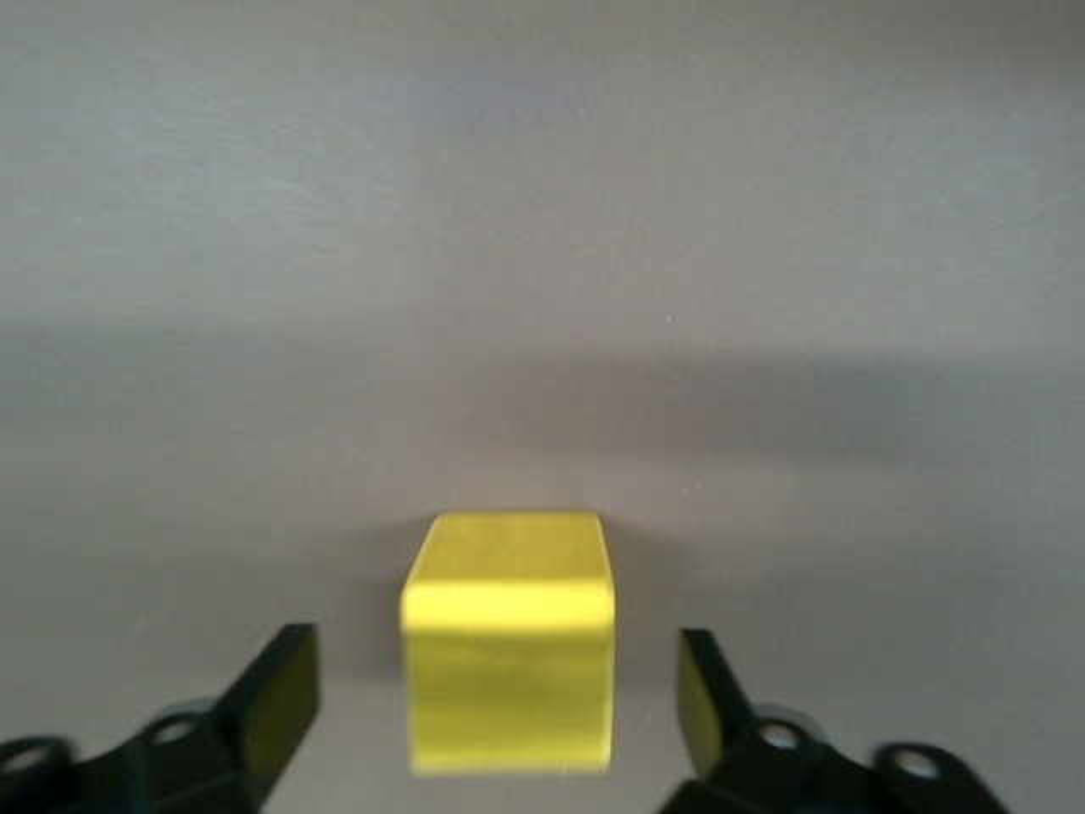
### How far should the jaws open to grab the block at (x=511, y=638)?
5.0 centimeters

